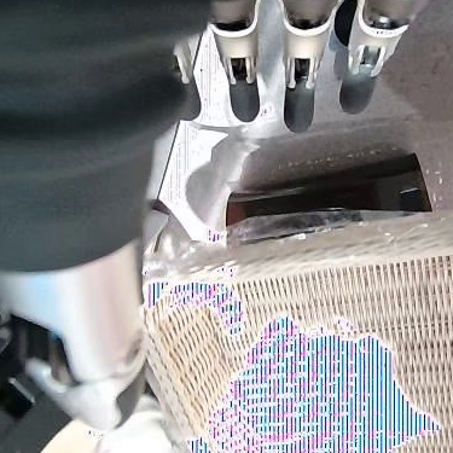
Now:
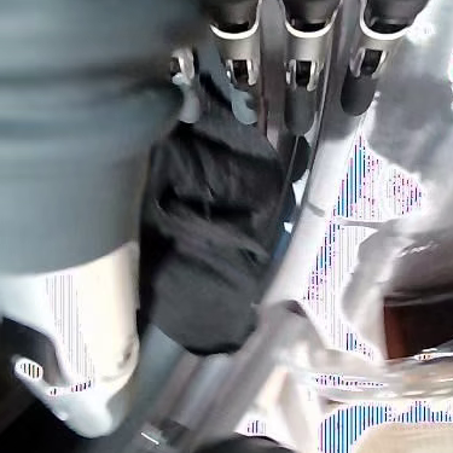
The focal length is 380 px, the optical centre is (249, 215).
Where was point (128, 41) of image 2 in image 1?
on the gripper
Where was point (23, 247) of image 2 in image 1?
moved
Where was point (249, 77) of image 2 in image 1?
on the gripper
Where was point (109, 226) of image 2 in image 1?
on the gripper
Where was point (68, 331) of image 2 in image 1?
on the gripper
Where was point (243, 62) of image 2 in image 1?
on the gripper
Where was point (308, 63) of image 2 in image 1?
on the gripper
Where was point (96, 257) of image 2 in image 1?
on the gripper
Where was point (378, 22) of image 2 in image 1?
on the gripper
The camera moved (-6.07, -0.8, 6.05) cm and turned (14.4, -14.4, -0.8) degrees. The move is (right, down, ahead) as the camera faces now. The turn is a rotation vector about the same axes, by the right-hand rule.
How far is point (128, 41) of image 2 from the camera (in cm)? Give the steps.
Match in image 1: it moves with the camera, so can't triangulate
Estimated depth ≈ 5.4 cm
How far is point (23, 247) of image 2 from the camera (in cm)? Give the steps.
Match in image 1: it moved, so can't triangulate
Estimated depth ≈ 6.9 cm
